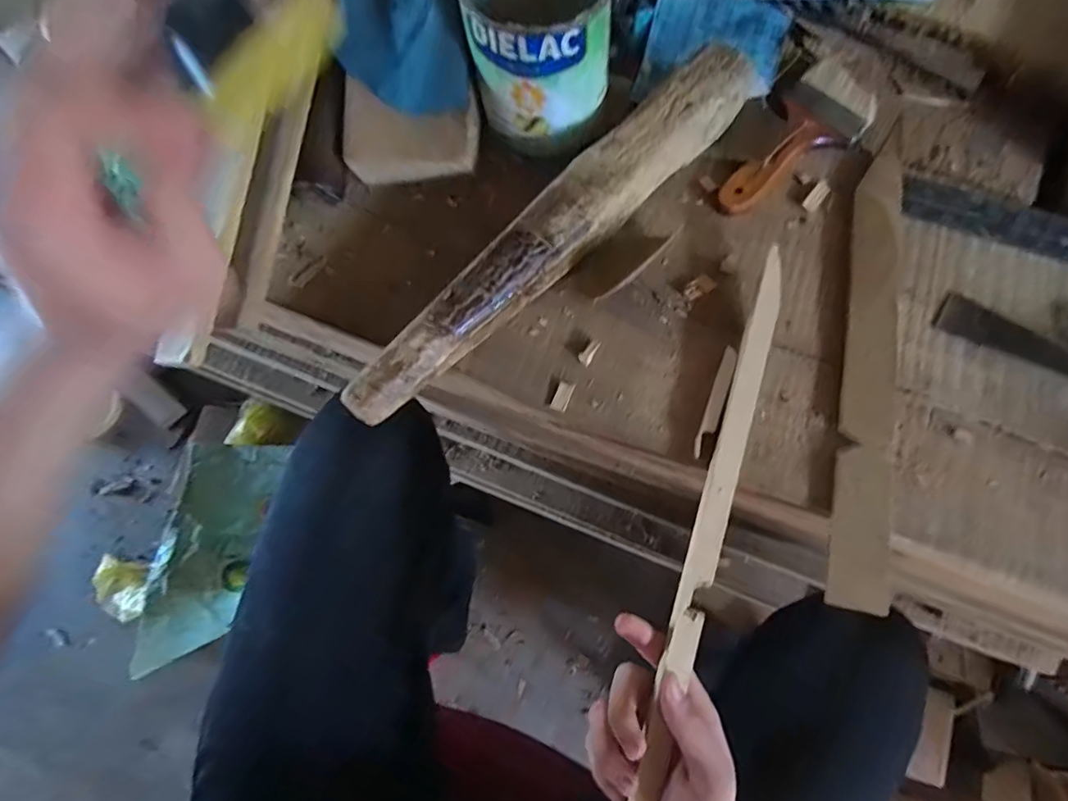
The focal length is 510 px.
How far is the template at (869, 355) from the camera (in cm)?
37.0
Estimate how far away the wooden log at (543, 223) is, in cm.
36.6
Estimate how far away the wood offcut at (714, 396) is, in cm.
35.2
